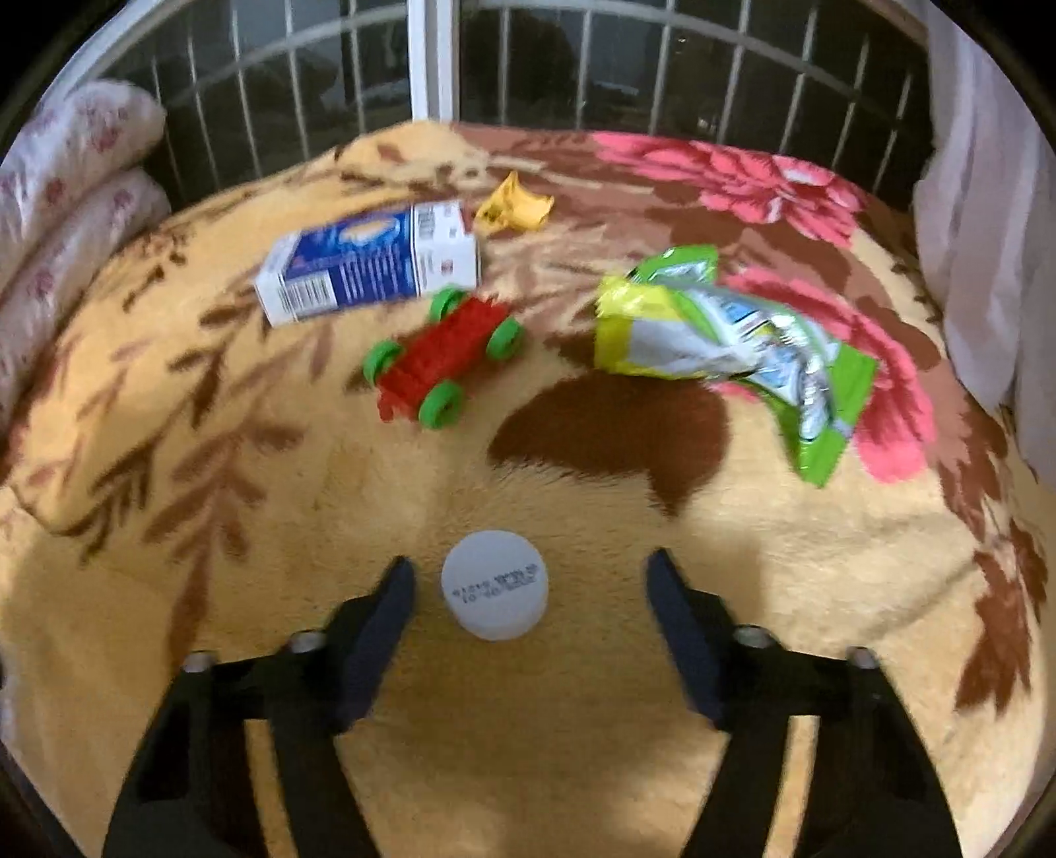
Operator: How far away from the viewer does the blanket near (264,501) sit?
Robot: 13.4 centimeters.
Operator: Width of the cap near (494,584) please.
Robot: 3.0 centimeters.
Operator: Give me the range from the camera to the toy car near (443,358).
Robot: 15.2 centimeters.
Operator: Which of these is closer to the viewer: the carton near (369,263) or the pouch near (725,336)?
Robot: The pouch.
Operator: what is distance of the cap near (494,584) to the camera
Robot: 10.9 centimeters.
